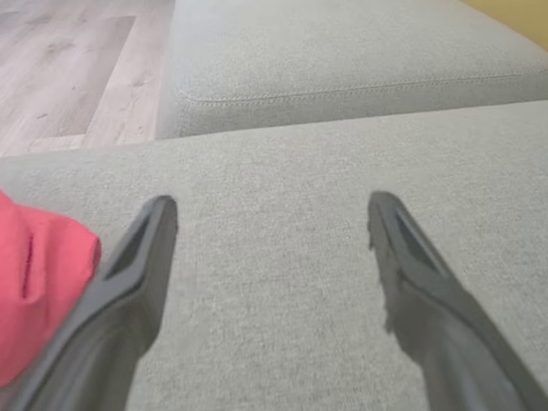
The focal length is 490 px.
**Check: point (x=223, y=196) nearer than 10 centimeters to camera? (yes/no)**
no

